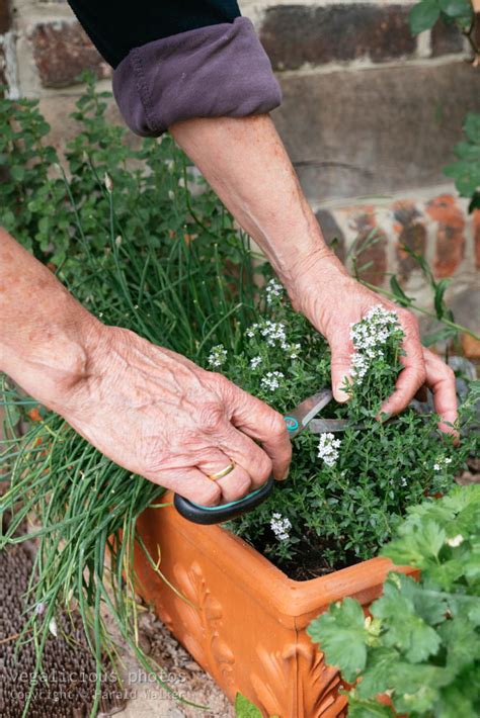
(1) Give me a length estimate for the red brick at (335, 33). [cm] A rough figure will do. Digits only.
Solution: 19
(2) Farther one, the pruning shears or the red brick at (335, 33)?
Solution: red brick
